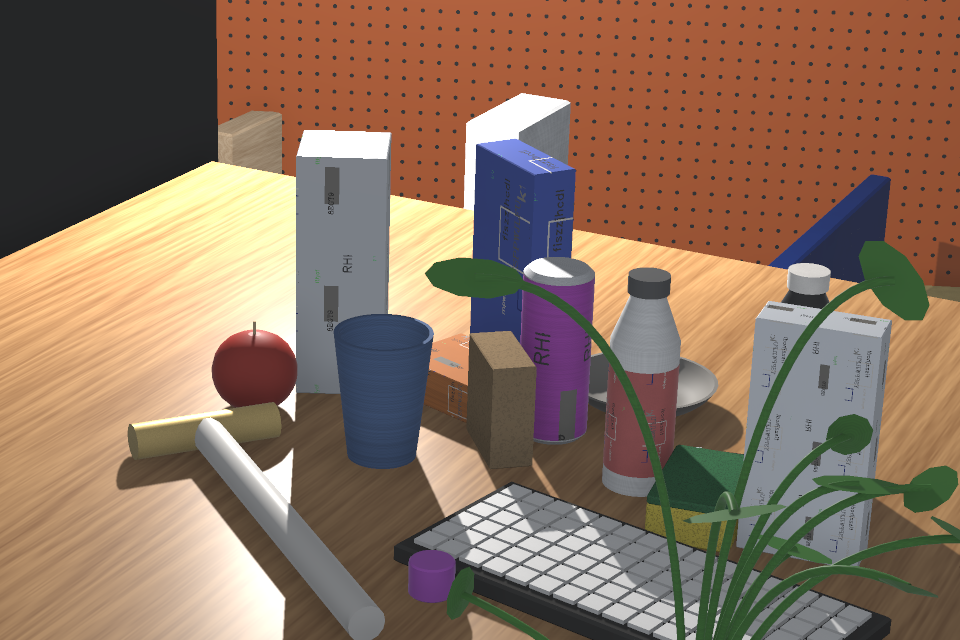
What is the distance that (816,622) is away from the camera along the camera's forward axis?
1.35 metres

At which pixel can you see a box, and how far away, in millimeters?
(805, 415), 1430 millimeters

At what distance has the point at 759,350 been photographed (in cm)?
142.6

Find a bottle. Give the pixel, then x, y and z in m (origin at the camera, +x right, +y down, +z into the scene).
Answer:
(651,378), at (0.120, 0.041, 1.517)

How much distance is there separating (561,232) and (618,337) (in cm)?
18.9

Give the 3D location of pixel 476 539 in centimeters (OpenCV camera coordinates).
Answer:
(-0.2, 14.6, 144.3)

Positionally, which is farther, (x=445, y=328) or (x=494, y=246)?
(x=445, y=328)

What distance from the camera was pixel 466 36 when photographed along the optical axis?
150.16 inches

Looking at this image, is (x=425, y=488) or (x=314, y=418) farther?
(x=314, y=418)

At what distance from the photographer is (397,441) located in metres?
1.57

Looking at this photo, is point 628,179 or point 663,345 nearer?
point 663,345

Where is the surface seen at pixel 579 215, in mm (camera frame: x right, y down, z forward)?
(180, -189, 3920)

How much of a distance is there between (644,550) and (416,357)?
22.8cm

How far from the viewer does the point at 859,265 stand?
11.494 feet

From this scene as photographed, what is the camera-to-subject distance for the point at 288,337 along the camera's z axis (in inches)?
71.31

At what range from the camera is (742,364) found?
1.79 meters

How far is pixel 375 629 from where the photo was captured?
1.34m

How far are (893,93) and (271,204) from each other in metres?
1.93

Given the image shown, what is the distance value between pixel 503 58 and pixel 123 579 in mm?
2509
